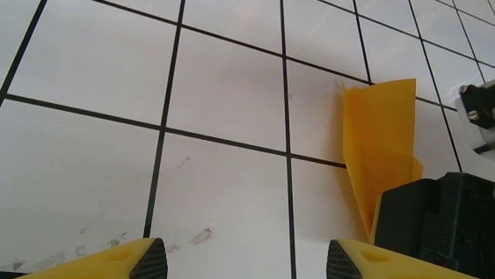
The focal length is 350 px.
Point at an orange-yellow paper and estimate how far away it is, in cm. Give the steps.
Location: (379, 112)
Opposite edges: (345, 162), (414, 157)
Size in pixels = sqrt((414 - 345)^2 + (162 - 157)^2) = 69 px
Real size ≈ 5.8 cm
Depth = focal length * real size / size in pixels = 350 * 5.8 / 69 = 29.4 cm
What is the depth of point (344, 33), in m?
0.378
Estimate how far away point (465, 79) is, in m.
0.435
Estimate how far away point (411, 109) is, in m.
0.303
